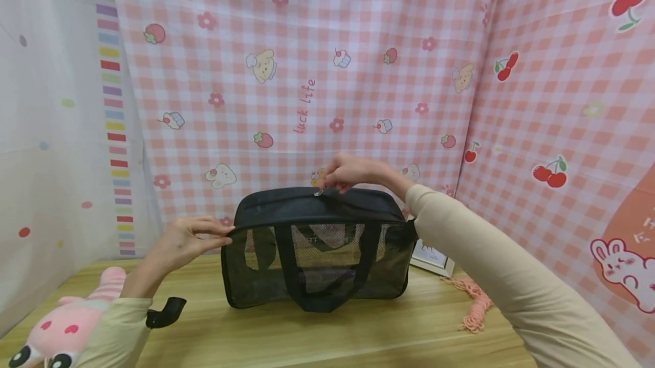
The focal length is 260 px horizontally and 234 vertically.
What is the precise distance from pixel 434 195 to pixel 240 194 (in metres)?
0.505

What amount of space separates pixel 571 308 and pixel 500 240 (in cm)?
7.7

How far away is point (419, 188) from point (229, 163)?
480 mm

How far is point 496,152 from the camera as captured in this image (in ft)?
2.128

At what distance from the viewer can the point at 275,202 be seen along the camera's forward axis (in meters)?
0.468

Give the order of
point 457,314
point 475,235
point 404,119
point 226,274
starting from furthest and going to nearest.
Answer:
point 404,119 > point 457,314 > point 226,274 > point 475,235

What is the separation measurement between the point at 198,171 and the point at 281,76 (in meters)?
0.325

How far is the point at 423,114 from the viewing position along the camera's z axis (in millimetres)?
680

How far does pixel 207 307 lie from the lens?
20.78 inches

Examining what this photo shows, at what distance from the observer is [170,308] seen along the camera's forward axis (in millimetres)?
377

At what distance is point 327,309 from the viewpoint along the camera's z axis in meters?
0.496

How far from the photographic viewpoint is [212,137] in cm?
60.3

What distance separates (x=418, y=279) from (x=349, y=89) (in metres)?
0.558

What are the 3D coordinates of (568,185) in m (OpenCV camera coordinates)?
(0.455, 0.003, 0.489)

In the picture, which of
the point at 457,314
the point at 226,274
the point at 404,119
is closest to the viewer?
the point at 226,274

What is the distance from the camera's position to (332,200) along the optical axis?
0.481 metres

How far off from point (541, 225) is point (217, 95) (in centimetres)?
76.3

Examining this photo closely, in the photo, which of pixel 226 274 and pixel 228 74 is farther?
pixel 228 74

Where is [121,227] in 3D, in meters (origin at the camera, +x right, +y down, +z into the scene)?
(-0.531, 0.123, 0.651)

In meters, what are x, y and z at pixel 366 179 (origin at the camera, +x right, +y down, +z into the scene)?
(0.056, -0.008, 0.391)

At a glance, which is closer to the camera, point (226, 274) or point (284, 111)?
point (226, 274)

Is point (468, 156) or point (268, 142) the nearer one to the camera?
point (268, 142)

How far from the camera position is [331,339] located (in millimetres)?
471
